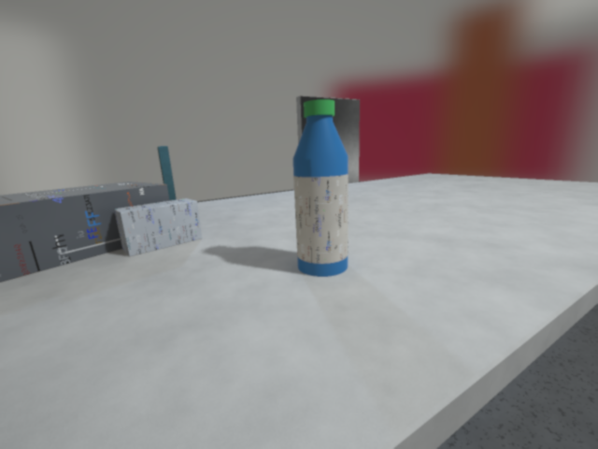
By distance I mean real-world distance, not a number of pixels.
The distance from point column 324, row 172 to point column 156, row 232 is 266 millimeters.
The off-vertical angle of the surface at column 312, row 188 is 0°.
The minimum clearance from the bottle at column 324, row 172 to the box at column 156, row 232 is 190 millimeters.
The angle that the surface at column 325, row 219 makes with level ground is 90°.
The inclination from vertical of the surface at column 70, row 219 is 0°.
